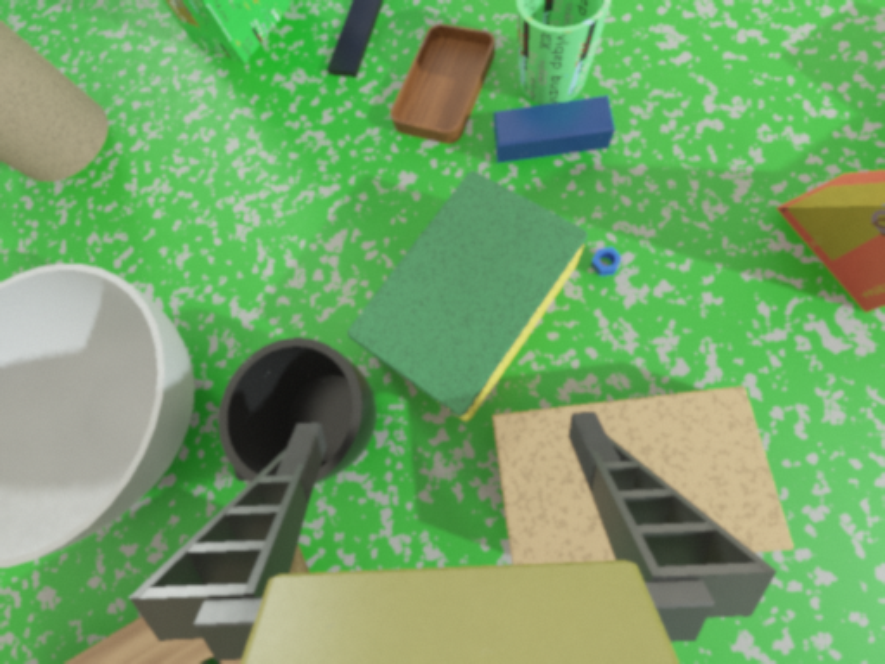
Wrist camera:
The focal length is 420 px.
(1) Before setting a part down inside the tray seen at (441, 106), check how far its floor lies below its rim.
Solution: about 0.8 cm
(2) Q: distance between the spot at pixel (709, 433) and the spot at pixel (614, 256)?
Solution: about 9.6 cm
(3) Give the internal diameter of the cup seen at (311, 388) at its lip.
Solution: about 5.7 cm
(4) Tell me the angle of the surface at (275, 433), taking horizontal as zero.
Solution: about 76 degrees
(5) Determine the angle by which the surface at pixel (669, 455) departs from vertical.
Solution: about 90 degrees
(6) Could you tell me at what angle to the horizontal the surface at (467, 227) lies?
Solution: about 0 degrees
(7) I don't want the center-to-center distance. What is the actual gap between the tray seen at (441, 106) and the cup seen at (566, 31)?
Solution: about 2.0 cm
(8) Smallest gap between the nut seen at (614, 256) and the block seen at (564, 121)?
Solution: about 6.5 cm
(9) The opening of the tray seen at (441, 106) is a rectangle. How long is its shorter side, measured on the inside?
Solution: about 4.2 cm
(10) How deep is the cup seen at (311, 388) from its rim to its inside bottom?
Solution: about 4.3 cm
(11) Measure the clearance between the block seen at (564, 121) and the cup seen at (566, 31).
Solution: about 1.1 cm
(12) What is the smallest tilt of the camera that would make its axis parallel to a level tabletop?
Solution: about 73 degrees
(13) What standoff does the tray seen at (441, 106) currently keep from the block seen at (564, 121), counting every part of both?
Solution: about 1.8 cm
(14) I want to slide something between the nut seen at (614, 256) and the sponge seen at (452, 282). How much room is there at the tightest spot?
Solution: about 0.8 cm
